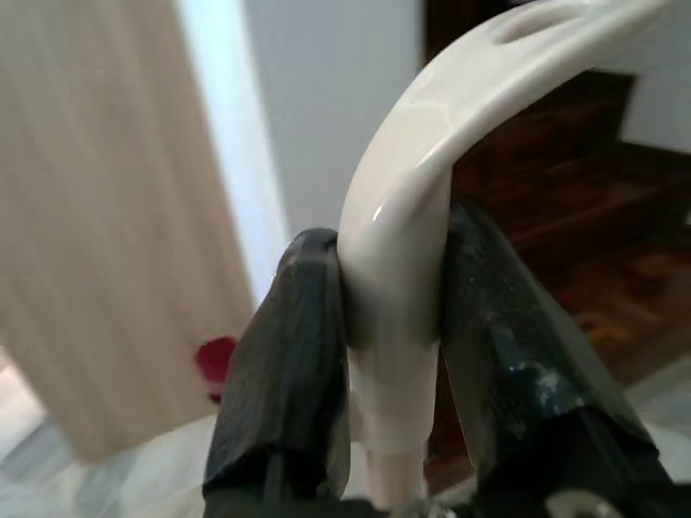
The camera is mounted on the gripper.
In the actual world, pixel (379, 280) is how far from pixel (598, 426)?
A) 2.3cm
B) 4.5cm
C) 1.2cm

B)

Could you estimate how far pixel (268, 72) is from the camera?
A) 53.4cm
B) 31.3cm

B)

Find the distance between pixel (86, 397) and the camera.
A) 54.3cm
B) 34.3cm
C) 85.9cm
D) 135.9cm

C)

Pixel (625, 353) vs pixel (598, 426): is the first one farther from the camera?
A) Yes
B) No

A)

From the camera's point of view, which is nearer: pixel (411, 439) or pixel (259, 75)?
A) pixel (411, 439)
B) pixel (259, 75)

A)

